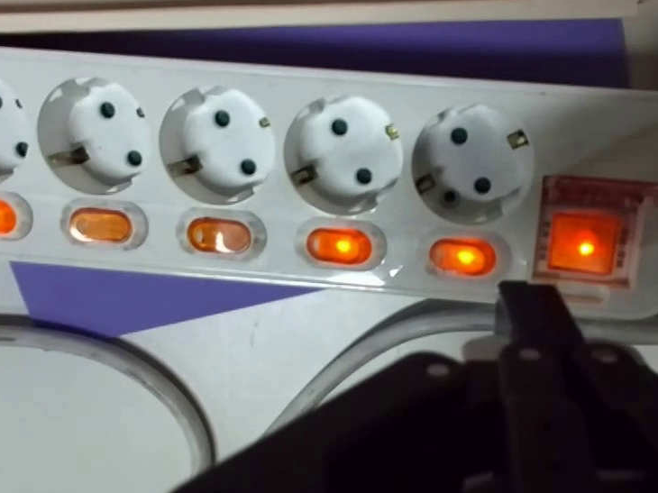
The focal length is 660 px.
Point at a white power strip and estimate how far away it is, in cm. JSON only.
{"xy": [161, 166], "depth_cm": 22.1}
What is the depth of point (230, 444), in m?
0.289
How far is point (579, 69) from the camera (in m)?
0.240
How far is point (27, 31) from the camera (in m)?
0.231
